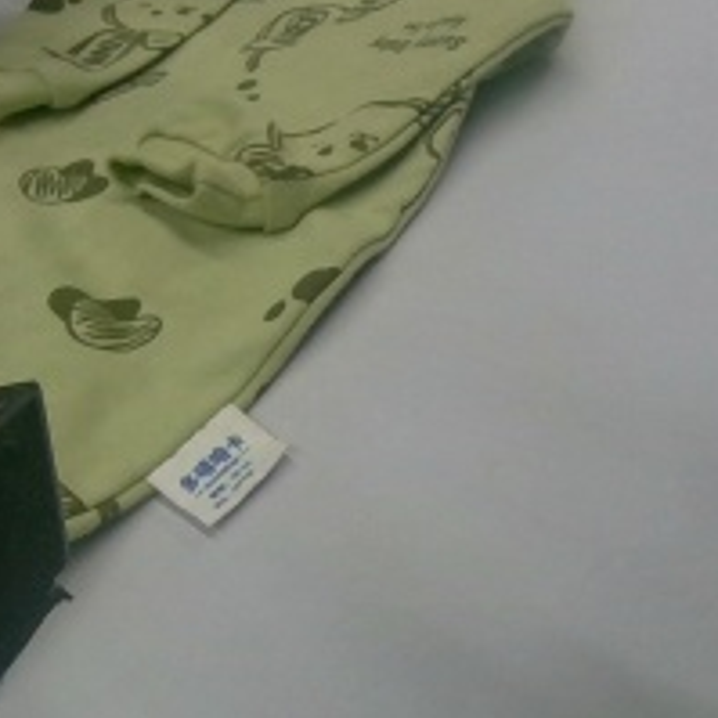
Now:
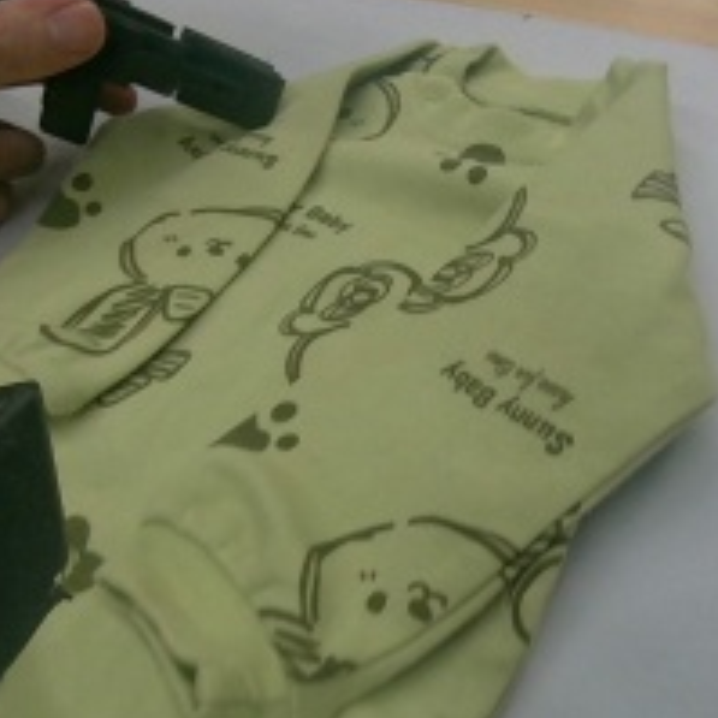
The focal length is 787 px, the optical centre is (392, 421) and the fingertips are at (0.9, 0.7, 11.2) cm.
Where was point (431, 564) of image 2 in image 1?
[366, 124]
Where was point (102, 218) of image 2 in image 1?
[84, 4]
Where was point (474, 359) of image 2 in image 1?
[393, 32]
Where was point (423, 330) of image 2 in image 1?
[354, 28]
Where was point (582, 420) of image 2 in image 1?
[472, 28]
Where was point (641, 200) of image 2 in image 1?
out of view
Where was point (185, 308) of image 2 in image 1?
[161, 42]
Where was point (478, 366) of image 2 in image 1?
[396, 34]
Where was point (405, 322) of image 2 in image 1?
[340, 28]
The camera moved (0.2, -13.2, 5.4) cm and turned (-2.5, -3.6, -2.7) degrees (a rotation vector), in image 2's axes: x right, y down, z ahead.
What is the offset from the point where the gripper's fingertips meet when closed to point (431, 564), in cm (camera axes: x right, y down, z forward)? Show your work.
Same point in image 1: (366, 124)
Lens distortion: small
Without the rotation = (366, 124) rotated by (2.5, 3.6, 2.7) degrees = (431, 84)
Shift in y = 84 − 564 = -480 px
Pixels from centre = 84 − 421 = -337 px
Depth = (focal length × move down − pixels from centre × move ahead) / shift = (787 × (-13.2) − (-337) × 5.4) / (-480) = (-10388.4 − (-1819.8)) / (-480) = -8568.6 / (-480) = 17.9 cm
Right of the camera = (x − centre x) × depth / focal length = (431 − 392) × 17.9 / 787 = 0.9 cm
Down from the camera = (y − centre y) × depth / focal length = (564 − 421) × 17.9 / 787 = 3.3 cm
Offset = (right, down, depth) − fingertips = (0.9, 3.3, 17.9) − (0.9, 0.7, 11.2) = (0.0, 2.6, 6.7) cm
Between the fingers? no
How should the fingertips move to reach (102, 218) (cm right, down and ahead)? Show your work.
Same point in image 1: (84, 4)
Lens distortion: small
Without the rotation = (84, 4) rotated by (2.5, 3.6, 2.7) degrees = (154, -44)
Shift in y = -44 − 218 = -262 px
Pixels from centre = -44 − 421 = -465 px
Depth = (focal length × move down − pixels from centre × move ahead) / shift = (787 × (-13.2) − (-465) × 5.4) / (-262) = (-10388.4 − (-2511)) / (-262) = -7877.4 / (-262) = 30.1 cm
Right of the camera = (x − centre x) × depth / focal length = (102 − 392) × 30.1 / 787 = -11.1 cm
Down from the camera = (y − centre y) × depth / focal length = (218 − 421) × 30.1 / 787 = -7.8 cm
Offset = (right, down, depth) − fingertips = (-11.1, -7.8, 30.1) − (0.9, 0.7, 11.2) = (-12.0, -8.5, 18.9) cm
Between the fingers? no
